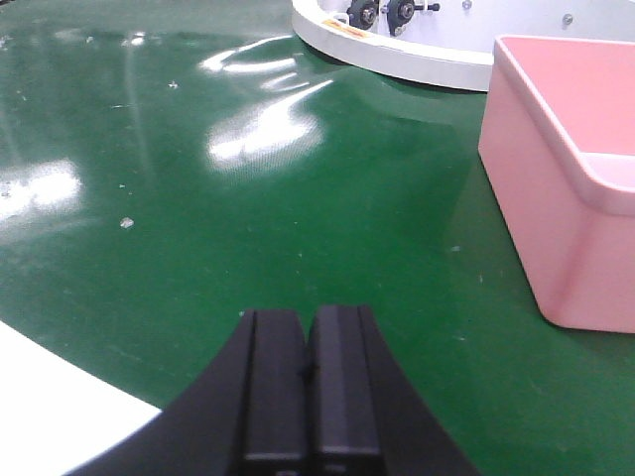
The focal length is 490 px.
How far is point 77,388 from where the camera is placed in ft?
0.83

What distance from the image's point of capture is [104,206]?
1.225 feet

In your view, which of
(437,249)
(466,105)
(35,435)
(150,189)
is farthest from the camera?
(466,105)

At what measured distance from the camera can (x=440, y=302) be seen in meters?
0.31

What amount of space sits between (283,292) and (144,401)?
0.333 feet

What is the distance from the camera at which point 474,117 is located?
510mm

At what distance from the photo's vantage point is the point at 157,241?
0.34 metres

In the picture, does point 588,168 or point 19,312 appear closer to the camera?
point 588,168

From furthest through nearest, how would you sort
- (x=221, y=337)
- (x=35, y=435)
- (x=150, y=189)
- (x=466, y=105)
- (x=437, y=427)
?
(x=466, y=105) → (x=150, y=189) → (x=221, y=337) → (x=35, y=435) → (x=437, y=427)

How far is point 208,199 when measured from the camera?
1.268 ft

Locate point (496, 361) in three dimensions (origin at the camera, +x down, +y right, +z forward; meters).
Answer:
(0.079, 0.104, 0.272)

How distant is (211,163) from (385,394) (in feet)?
1.21

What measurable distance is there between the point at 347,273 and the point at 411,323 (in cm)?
5.5

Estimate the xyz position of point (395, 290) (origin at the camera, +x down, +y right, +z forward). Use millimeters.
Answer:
(46, 57, 314)

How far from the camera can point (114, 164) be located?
423mm

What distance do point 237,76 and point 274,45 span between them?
128mm

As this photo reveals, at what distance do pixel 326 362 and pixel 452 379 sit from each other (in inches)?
7.76

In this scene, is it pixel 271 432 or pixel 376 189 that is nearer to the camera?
pixel 271 432

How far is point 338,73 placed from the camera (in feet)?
1.97

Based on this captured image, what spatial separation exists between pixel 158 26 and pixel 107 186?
17.74 inches

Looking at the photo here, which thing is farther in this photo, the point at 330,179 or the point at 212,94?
the point at 212,94

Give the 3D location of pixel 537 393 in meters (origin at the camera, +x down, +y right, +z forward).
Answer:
(0.091, 0.119, 0.257)

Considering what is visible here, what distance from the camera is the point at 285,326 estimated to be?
0.10 metres
